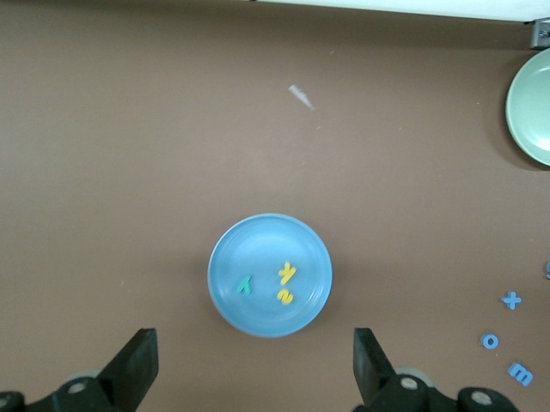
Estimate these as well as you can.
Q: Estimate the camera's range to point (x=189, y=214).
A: 549 millimetres
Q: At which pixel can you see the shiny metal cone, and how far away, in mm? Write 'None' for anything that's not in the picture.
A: None
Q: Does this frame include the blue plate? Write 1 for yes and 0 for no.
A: 1
